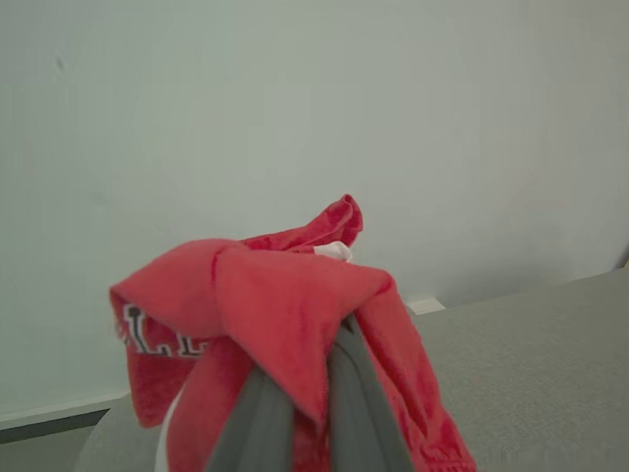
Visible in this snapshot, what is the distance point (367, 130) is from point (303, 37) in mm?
140

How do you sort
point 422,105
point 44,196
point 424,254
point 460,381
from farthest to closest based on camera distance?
point 424,254
point 422,105
point 44,196
point 460,381

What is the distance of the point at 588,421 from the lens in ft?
0.79

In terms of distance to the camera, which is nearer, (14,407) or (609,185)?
(14,407)

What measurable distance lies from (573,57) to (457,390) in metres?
0.53

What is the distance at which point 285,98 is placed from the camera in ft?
1.36

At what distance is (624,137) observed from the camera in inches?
23.01

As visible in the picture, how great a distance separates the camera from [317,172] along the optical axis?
46.9 centimetres

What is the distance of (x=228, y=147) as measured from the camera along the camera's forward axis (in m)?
0.42

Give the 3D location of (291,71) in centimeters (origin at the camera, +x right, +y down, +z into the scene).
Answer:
(-2.9, -20.0, 40.4)

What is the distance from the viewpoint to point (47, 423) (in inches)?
20.85

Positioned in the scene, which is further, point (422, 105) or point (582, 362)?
point (422, 105)

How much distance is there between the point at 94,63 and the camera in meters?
0.35

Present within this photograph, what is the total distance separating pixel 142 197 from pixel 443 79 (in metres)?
0.44

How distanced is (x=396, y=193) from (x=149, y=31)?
0.38 meters

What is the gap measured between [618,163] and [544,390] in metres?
0.59

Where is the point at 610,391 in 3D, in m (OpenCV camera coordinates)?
(0.273, 0.142, 0.268)

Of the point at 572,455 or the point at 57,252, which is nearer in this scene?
the point at 572,455

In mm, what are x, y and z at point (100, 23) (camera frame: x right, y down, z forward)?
(-221, -219, 338)

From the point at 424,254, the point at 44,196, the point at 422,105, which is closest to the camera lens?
the point at 44,196

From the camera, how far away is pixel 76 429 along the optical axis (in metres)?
0.56

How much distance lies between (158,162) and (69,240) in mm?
162

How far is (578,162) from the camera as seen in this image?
58.2 cm
